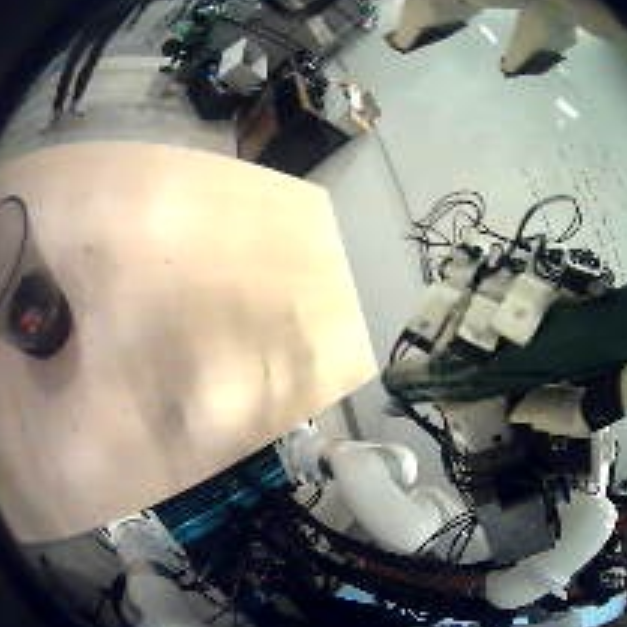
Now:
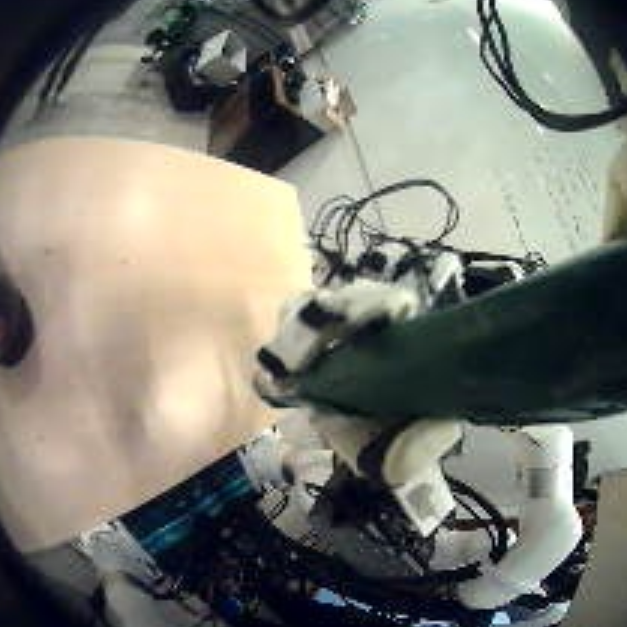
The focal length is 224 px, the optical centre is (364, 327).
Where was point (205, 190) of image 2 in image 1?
[243, 194]
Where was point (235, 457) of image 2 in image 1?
[272, 449]
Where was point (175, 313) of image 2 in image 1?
[219, 310]
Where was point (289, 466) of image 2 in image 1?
[326, 459]
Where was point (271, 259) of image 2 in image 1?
[308, 260]
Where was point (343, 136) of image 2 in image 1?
[369, 139]
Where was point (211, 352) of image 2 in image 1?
[254, 348]
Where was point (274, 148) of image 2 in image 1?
[302, 152]
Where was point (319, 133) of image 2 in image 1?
[345, 137]
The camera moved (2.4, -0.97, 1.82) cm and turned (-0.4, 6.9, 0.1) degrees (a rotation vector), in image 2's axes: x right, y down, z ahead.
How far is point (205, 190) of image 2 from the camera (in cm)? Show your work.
Same point in image 1: (243, 194)
Lens distortion: too large to triangulate
Depth ~ 44.3 cm
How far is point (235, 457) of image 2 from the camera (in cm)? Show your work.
Same point in image 1: (272, 449)
Lens distortion: too large to triangulate
Depth ~ 43.6 cm
